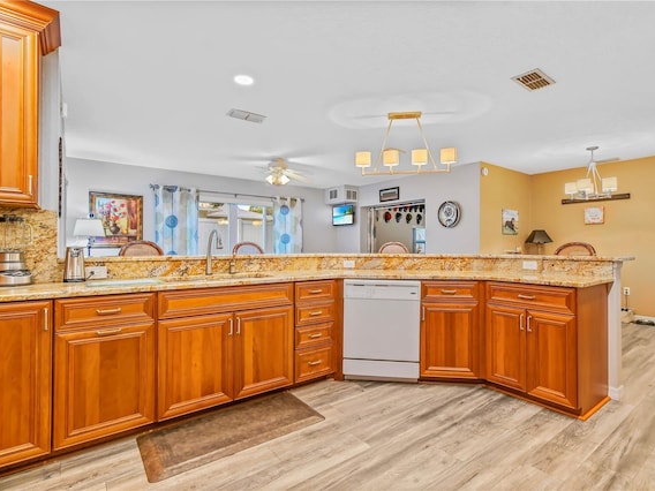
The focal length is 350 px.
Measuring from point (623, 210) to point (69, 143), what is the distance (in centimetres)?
782

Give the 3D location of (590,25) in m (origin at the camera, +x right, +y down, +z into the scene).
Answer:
(1.56, -1.29, 2.01)

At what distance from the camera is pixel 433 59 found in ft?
7.89

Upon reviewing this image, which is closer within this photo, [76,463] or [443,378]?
[76,463]

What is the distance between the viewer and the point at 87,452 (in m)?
1.95

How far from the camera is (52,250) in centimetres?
229

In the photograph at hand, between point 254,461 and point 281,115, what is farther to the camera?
point 281,115

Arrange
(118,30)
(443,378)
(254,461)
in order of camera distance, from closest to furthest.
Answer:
1. (254,461)
2. (118,30)
3. (443,378)

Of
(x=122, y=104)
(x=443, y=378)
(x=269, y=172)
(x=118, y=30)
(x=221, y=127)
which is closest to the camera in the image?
(x=118, y=30)

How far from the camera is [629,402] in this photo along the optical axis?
94.4 inches

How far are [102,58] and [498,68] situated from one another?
2.81 m

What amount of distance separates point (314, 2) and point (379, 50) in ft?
1.93

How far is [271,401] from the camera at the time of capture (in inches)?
98.8

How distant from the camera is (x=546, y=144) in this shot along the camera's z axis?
4.40 m

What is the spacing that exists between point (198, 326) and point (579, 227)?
6.06 meters

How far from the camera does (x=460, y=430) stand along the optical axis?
209 cm

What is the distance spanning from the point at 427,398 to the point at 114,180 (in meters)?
5.70

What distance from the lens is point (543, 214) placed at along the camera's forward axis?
610 centimetres

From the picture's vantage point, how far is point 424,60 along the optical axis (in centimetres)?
242

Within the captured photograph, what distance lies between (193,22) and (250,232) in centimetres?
535

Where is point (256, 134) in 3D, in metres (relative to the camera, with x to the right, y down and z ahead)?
(-0.83, -1.32, 4.23)

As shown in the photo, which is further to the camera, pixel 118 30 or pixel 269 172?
pixel 269 172

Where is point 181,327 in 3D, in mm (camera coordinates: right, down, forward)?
(-873, 496, 2169)
